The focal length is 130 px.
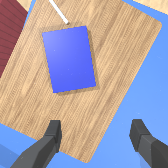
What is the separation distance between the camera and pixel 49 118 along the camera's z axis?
1.402 feet

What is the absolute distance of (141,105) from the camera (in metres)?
0.418

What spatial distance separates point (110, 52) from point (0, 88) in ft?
1.236

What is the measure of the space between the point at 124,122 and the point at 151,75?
17.8 centimetres

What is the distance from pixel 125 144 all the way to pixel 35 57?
0.416m

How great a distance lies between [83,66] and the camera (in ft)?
1.259

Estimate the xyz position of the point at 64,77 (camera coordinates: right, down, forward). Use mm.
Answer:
(-60, -20, 388)

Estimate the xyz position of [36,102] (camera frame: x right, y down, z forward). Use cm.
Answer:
(-15.4, 6.0, 42.4)

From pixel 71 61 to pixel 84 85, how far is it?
3.23 inches

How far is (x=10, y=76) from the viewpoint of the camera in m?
0.419

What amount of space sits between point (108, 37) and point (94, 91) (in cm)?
17.7

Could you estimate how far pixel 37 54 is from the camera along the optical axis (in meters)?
0.411

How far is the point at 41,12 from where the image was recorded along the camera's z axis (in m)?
0.400

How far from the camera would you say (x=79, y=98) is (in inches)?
16.52

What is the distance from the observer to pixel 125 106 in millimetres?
420

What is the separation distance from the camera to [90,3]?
394 millimetres

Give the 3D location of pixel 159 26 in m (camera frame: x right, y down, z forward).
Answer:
(0.239, -0.183, 0.395)
